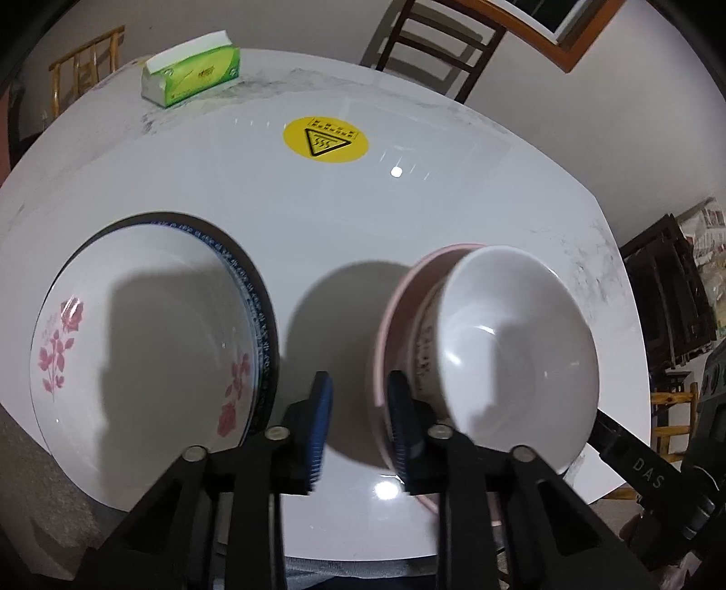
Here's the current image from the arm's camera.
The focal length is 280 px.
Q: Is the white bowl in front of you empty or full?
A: It is empty.
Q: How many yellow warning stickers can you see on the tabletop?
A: There is one yellow warning sticker on the tabletop.
Q: how far away is the surface at (x=262, y=160) from the camera in this shot
A: approx. 0.235 meters
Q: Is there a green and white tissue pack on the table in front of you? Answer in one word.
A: Yes
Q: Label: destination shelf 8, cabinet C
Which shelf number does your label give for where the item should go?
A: The item should go on shelf 8.
